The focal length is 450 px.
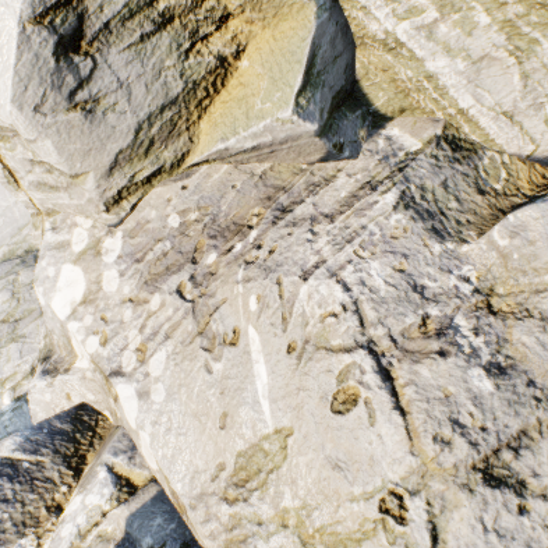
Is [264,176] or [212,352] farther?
[264,176]

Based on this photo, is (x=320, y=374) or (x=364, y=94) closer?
(x=320, y=374)

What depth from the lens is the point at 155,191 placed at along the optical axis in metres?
8.41

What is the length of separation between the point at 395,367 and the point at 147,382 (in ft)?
13.0

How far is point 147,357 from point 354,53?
6.51 m

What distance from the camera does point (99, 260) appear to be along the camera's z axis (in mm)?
8199

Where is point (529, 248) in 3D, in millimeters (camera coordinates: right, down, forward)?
(3889, -364, 7298)

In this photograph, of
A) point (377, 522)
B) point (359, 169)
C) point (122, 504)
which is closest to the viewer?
point (377, 522)

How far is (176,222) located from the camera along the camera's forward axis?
26.8ft

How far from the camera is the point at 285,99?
279 inches

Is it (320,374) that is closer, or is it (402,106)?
(320,374)

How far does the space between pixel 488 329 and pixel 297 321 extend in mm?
2875

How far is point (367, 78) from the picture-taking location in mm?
8454

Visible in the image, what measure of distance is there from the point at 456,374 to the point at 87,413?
20.3 feet

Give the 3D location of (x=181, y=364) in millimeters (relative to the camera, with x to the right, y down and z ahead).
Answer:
(-1552, 1518, 7249)

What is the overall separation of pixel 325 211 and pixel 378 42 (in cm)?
294

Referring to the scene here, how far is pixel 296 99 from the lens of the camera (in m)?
7.03

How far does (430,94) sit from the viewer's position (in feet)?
26.5

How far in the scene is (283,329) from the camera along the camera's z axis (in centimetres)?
698

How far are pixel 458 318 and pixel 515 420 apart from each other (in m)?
1.60

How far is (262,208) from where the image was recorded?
26.7 feet

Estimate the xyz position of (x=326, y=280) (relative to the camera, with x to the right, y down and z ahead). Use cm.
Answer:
(79, 12, 700)

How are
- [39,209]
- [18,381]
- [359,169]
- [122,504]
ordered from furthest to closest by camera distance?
[18,381], [39,209], [359,169], [122,504]
